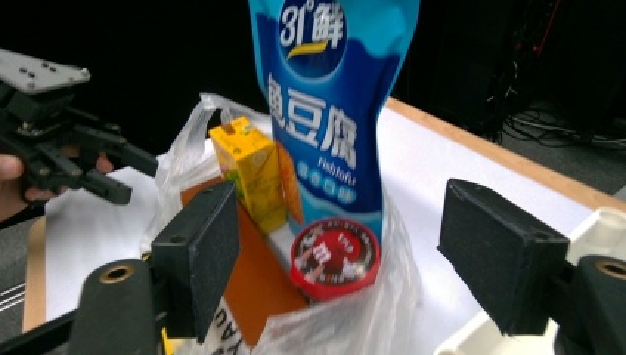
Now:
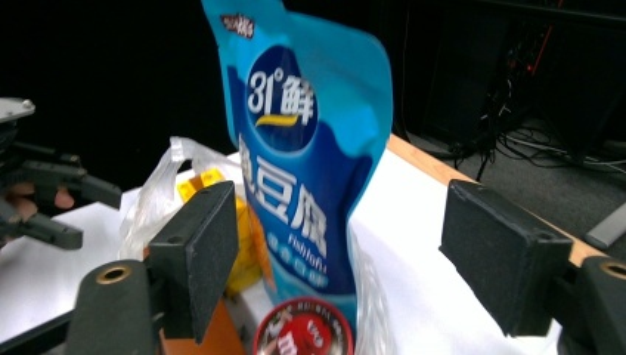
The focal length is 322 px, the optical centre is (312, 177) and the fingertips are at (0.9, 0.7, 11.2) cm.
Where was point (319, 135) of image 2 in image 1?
[348, 53]
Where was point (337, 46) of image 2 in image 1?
out of view
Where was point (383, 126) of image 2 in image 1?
[408, 22]
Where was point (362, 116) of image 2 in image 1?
[390, 18]
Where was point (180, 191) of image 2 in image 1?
[214, 136]
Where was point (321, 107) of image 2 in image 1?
[350, 26]
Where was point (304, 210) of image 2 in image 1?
[334, 130]
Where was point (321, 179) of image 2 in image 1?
[350, 93]
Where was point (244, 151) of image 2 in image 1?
[274, 89]
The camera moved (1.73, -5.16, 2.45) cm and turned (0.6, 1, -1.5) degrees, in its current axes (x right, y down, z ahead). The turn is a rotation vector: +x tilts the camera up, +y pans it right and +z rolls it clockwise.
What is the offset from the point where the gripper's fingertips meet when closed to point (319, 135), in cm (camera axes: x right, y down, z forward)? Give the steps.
Same point in image 1: (348, 53)
Lens distortion: small
With the camera's turn undone = (348, 53) rotated by (-0.6, -1, 1.5) degrees = (345, 58)
Parallax in y = 58 - 135 = -77 px
Pixels from centre = 58 - 177 = -119 px
Depth = (focal length * move down - pixels from centre * move ahead) / parallax = (322 * (-5.16) - (-119) * 2.45) / (-77) = (-1661.52 - (-291.55)) / (-77) = -1369.97 / (-77) = 17.8 cm
Right of the camera = (x - centre x) * depth / focal length = (319 - 312) * 17.8 / 322 = 0.4 cm
Down from the camera = (y - centre y) * depth / focal length = (135 - 177) * 17.8 / 322 = -2.3 cm
From the fingertips = (right, down, depth) - fingertips = (0.4, -2.3, 17.8) - (0.9, 0.7, 11.2) = (-0.5, -3.0, 6.6) cm
If I closed now, would that point be between the fingertips? no
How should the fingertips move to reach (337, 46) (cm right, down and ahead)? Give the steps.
Same point in image 1: out of view, so can't triangulate
Estimated depth ~ 13.6 cm
Right of the camera = (x - centre x) * depth / focal length = (337 - 312) * 13.6 / 322 = 1.1 cm
Down from the camera = (y - centre y) * depth / focal length = (46 - 177) * 13.6 / 322 = -5.5 cm
From the fingertips = (right, down, depth) - fingertips = (1.1, -5.5, 13.6) - (0.9, 0.7, 11.2) = (0.2, -6.2, 2.4) cm
If I closed now, would that point be between the fingertips? no
